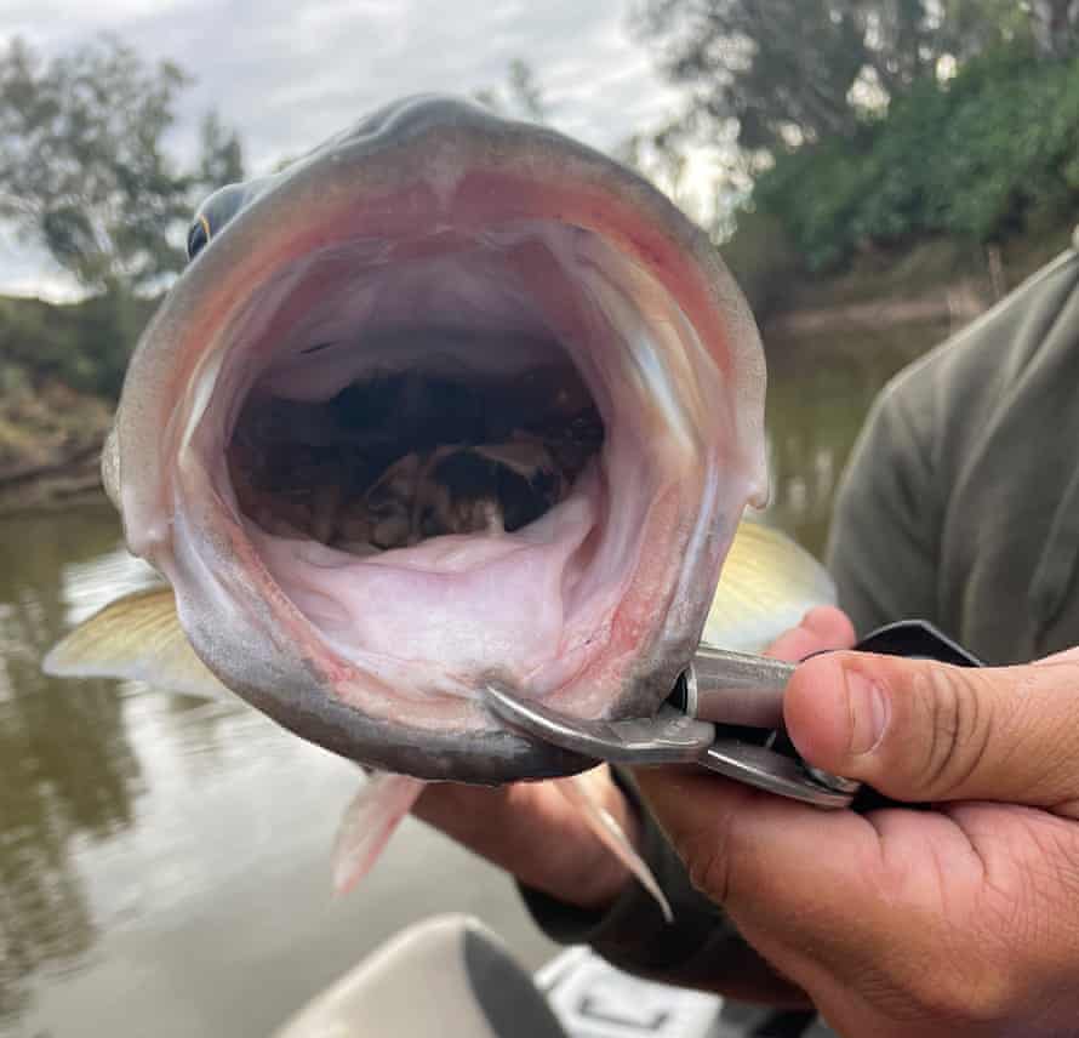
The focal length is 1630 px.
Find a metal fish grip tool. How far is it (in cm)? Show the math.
Position in the image: (725, 718)
Opposite edges: (496, 714), (980, 663)
Size in pixels = sqrt((980 - 496)^2 + (714 - 663)^2) = 487 px
Actual size ≈ 13.9 cm
Distance = focal length * actual size / size in pixels = 1630 * 13.9 / 487 = 46.5 cm
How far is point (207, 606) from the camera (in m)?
0.438
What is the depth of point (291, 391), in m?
0.542
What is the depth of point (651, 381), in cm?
47.1
